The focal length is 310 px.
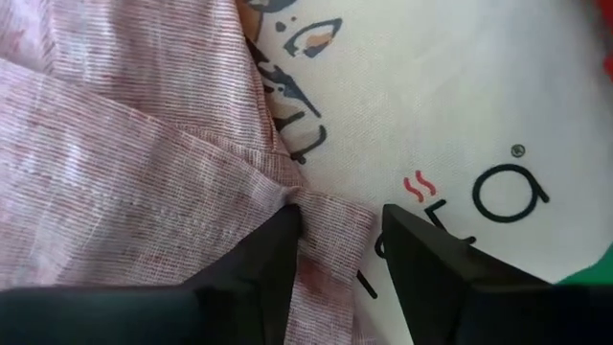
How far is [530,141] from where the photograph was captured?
98 mm

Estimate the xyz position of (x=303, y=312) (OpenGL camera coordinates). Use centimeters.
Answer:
(-0.1, -4.9, -11.0)

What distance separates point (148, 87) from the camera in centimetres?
11.1

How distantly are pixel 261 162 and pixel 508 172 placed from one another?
0.268ft

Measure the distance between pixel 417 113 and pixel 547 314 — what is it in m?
0.071

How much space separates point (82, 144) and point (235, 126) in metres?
0.052

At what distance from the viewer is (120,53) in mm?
108

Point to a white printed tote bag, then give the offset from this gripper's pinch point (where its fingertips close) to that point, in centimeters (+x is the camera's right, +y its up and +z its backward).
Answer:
[441,105], offset (3.3, 4.0, 0.9)

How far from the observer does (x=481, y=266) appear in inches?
2.56

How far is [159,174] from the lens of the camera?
109mm

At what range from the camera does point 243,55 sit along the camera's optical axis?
106 millimetres

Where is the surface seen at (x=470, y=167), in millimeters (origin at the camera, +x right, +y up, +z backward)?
(54, 2, -102)

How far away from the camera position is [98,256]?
0.364 feet

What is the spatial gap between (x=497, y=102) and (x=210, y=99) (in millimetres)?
96

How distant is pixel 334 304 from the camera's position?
110 mm
